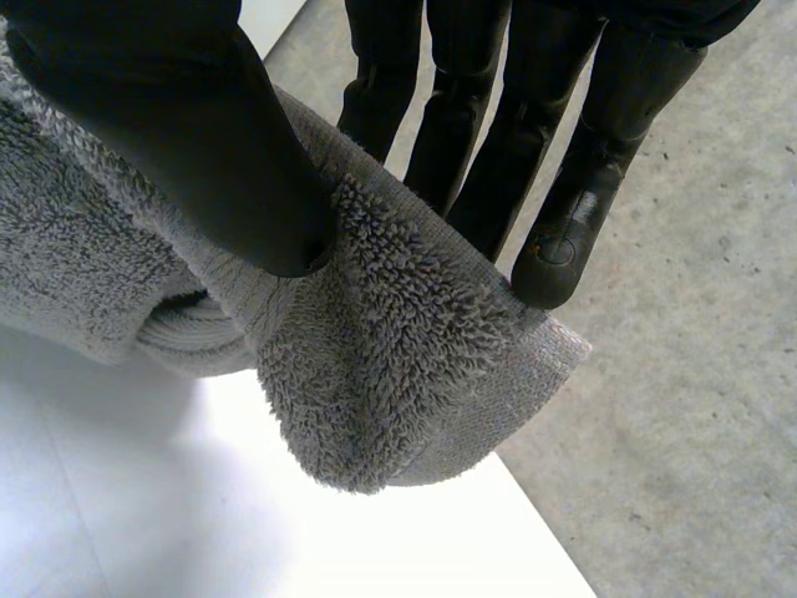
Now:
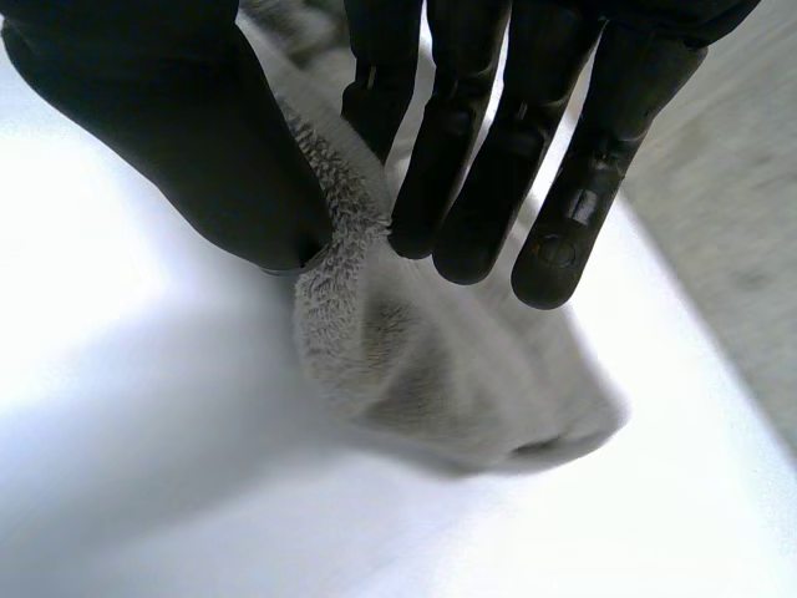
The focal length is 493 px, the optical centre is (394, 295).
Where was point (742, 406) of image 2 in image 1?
[523, 512]
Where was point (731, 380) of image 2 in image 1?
[513, 489]
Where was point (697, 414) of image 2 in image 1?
[479, 531]
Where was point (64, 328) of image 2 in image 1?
out of view
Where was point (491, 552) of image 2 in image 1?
out of view
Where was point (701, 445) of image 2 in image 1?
[481, 561]
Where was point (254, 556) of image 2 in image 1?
out of view
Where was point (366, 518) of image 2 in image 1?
out of view
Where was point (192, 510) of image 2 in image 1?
out of view
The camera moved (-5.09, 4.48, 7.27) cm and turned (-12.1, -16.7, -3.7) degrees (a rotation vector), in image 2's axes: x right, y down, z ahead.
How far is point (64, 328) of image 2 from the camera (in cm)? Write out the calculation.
In image 1: out of view, so can't triangulate
Estimated depth ≈ 18.4 cm
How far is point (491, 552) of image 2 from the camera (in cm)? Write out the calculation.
In image 1: out of view, so can't triangulate
Estimated depth ≈ 24.6 cm
